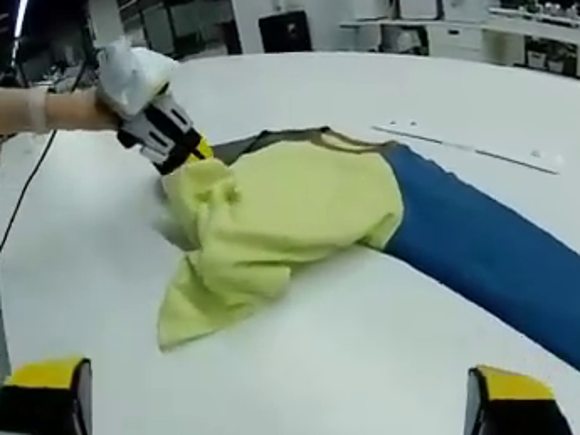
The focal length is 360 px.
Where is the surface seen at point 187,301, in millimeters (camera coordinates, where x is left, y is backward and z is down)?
(79, -264, 66)

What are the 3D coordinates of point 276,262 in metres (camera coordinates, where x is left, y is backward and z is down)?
(0.010, -0.271, 0.035)

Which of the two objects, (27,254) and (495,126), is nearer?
(27,254)

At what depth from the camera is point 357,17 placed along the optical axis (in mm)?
2364

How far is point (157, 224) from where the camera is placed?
392 millimetres

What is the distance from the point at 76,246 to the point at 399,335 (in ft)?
1.220

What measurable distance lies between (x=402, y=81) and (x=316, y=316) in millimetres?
668

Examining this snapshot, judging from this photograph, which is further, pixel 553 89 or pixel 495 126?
pixel 553 89

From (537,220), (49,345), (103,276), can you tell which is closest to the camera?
(49,345)

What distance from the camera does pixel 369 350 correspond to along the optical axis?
218 mm

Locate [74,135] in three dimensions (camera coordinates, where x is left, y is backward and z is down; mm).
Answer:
(628, -880, -237)

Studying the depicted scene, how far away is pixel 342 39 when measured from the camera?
8.978 ft

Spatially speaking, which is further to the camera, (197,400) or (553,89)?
(553,89)

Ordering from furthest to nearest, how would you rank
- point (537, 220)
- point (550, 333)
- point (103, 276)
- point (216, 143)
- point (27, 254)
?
point (216, 143) → point (27, 254) → point (103, 276) → point (537, 220) → point (550, 333)

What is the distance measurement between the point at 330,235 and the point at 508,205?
0.644 feet

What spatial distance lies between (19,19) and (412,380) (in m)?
5.899

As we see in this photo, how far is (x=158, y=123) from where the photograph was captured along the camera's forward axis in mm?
389

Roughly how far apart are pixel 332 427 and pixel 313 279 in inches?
5.04

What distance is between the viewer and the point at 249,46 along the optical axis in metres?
3.033

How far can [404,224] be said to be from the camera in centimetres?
30.9

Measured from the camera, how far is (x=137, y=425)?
0.186 metres

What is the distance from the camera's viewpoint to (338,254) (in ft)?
0.999

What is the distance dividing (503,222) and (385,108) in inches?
14.48
